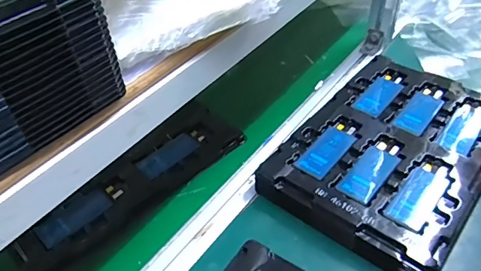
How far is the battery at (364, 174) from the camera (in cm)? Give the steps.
Edge pixels: (386, 151), (350, 197)
True span ~ 7.5 cm
Span in pixels = sqrt((386 - 350)**2 + (197 - 151)**2) = 58 px
Focal length ~ 430 px
Distance = focal length * true span / span in pixels = 430 * 7.5 / 58 = 55.6 cm
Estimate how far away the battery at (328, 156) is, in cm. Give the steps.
Edge pixels: (344, 132), (306, 173)
True span ~ 7.5 cm
Span in pixels = sqrt((344 - 306)**2 + (173 - 132)**2) = 56 px
Distance = focal length * true span / span in pixels = 430 * 7.5 / 56 = 57.6 cm
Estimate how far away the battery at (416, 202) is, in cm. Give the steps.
Edge pixels: (443, 166), (399, 224)
True span ~ 8.8 cm
Span in pixels = sqrt((443 - 399)**2 + (224 - 166)**2) = 73 px
Distance = focal length * true span / span in pixels = 430 * 8.8 / 73 = 51.8 cm
